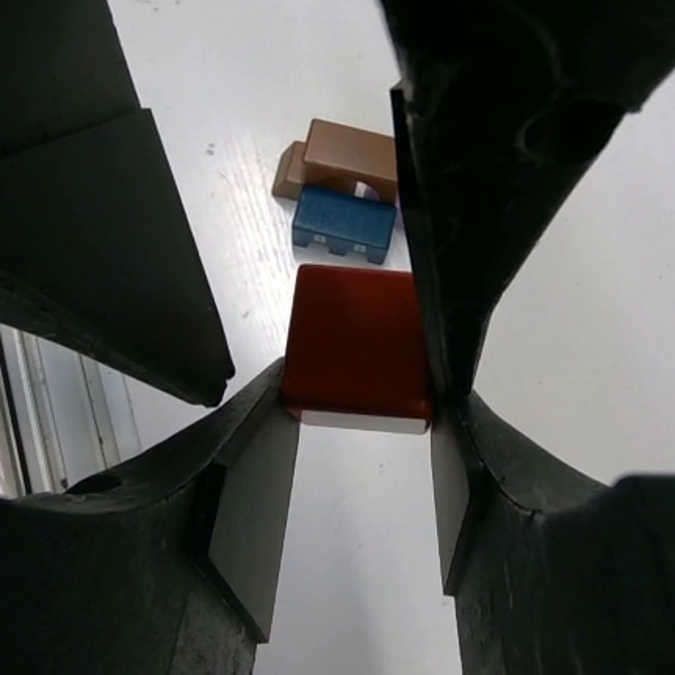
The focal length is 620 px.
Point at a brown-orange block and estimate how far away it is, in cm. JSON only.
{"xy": [354, 360], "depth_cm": 12.0}
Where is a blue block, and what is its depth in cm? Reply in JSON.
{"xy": [340, 221], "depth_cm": 36.8}
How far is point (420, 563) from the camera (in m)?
0.346
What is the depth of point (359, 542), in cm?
34.5
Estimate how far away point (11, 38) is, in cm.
7.8
